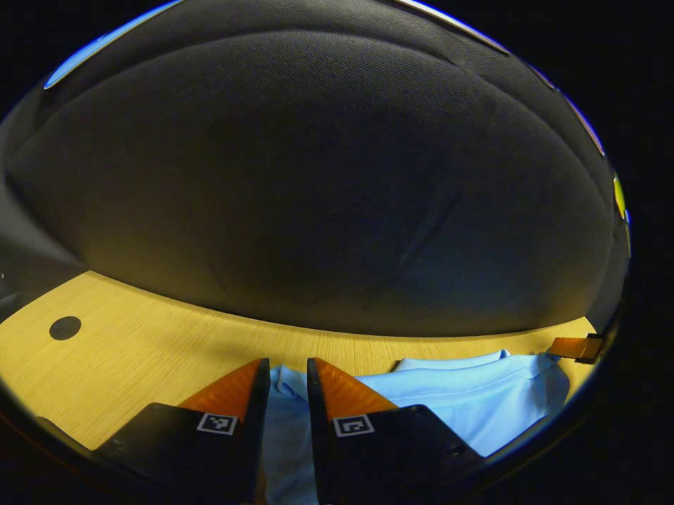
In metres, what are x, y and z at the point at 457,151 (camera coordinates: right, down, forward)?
(0.077, -0.069, 0.111)

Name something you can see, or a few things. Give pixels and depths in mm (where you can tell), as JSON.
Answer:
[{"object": "black cloth wall", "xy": [293, 183], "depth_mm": 135}, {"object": "bench", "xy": [139, 344], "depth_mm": 155}, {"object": "blue shirt", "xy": [462, 403]}]

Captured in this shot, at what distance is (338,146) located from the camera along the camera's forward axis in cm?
11.7

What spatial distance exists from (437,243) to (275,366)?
0.646 ft

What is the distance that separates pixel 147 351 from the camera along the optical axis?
0.15m

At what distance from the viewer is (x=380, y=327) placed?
24.1 cm

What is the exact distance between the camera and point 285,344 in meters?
0.22

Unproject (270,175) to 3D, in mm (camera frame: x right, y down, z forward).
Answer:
(-40, -56, 131)

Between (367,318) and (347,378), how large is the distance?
4.71 inches

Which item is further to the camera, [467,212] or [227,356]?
[227,356]

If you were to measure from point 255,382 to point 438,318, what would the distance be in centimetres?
21.0

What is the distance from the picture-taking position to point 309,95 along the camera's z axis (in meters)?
0.09

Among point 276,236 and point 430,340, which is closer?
point 276,236

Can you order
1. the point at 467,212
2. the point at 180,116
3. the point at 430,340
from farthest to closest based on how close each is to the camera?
the point at 430,340 → the point at 467,212 → the point at 180,116

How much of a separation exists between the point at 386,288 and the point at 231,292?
0.505 ft

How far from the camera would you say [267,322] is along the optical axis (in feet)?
0.82

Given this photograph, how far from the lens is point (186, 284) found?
0.20 metres

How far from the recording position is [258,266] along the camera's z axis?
0.607 ft
